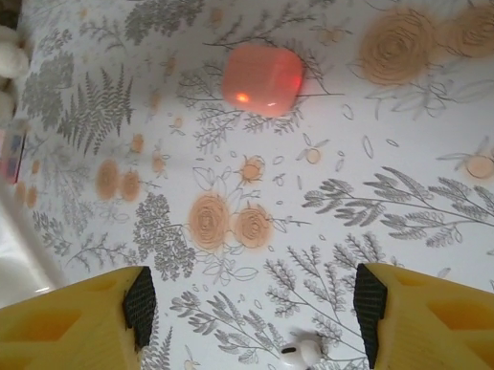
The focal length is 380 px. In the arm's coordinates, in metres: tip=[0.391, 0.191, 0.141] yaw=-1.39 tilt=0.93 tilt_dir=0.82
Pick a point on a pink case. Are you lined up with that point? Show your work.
Pink case: at (263, 76)
Where the gripper would land if it went straight down: (408, 257)
Error right in the image ≈ -0.067 m
Error up in the image ≈ 0.110 m
Image right, in the arm's axes = (cos(yaw), sin(yaw)) = (cos(-1.39), sin(-1.39)) = (0.180, -0.984)
Image up, in the arm's axes = (-sin(yaw), cos(yaw)) = (0.984, 0.180)
Move = error right × image right + error up × image up = -0.067 × (0.180, -0.984) + 0.110 × (0.984, 0.180) = (0.096, 0.086) m
New position = tip + move = (0.391, 0.191) + (0.096, 0.086) = (0.487, 0.277) m
Length of the move = √(0.096² + 0.086²) = 0.129 m
Lined up (within 0.02 m)? 0.129 ≥ 0.02, so no
